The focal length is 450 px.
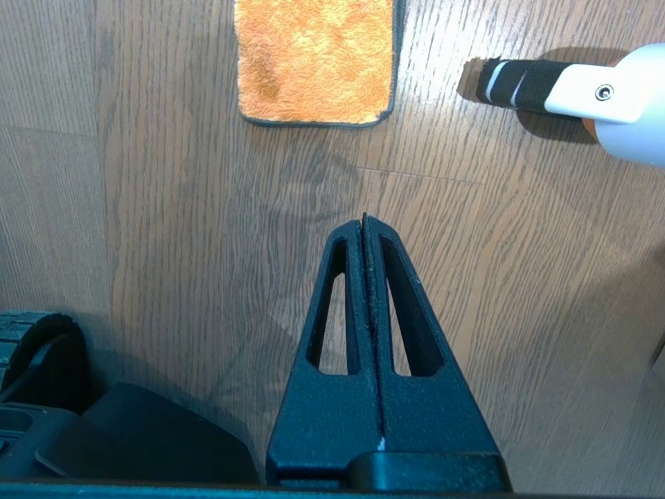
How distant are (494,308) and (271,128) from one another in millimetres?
301

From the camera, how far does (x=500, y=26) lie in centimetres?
38.3

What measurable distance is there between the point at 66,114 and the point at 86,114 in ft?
0.069

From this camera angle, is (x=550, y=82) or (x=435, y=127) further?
(x=435, y=127)

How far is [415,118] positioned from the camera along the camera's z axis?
41.2 centimetres

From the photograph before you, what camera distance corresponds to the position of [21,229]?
0.464m

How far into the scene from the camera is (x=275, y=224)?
0.452 m

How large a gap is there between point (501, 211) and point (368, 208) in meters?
0.132

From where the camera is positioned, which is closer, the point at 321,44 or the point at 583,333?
the point at 321,44

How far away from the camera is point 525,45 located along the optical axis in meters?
0.388

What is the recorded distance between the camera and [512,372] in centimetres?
51.5

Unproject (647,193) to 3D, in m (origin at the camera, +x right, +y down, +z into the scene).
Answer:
(0.306, -0.055, 0.435)

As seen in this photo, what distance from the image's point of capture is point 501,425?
546mm

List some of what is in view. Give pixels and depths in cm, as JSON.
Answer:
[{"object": "cloth", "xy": [315, 58], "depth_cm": 38.6}]

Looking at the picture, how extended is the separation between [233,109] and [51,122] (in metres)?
0.179

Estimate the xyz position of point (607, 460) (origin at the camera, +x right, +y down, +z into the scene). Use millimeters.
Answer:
(346, 266, 563)

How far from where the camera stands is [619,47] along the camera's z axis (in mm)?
388

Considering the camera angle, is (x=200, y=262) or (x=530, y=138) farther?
(x=200, y=262)
